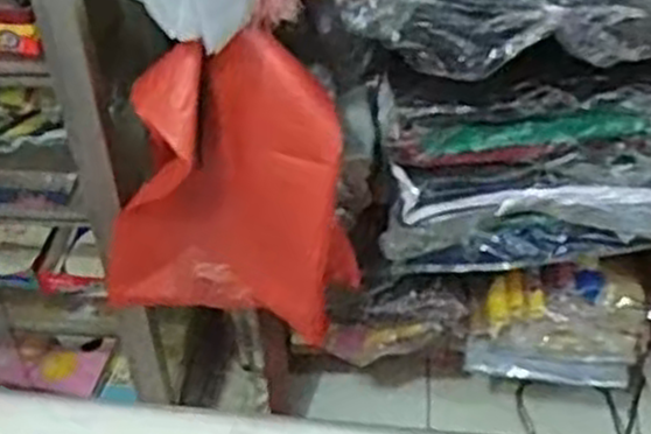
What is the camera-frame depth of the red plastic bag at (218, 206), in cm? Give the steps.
Edges: (250, 26), (248, 309)
Real span across the line of sight ~ 34.8 cm
Span in pixels = sqrt((250 - 248)**2 + (309 - 26)**2) = 283 px
Focal length ~ 910 px
Distance from the camera = focal length * real span / span in pixels = 910 * 34.8 / 283 = 111.9 cm
